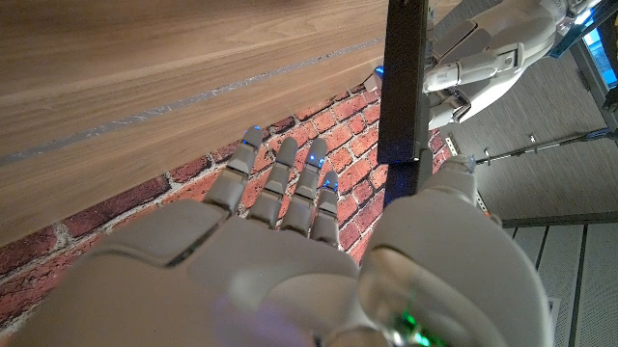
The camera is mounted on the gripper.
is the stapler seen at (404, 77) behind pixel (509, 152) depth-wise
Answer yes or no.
no
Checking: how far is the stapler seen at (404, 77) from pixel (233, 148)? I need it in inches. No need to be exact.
The distance is about 20 inches.
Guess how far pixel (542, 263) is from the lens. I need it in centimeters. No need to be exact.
Roughly 143 centimeters.
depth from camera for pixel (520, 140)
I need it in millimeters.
Pixel (520, 140) sits about 1557 millimeters away.
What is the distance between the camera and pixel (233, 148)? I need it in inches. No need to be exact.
The camera is 23 inches from pixel (233, 148).
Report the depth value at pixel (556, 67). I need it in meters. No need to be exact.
The camera is 1.28 meters from pixel (556, 67).
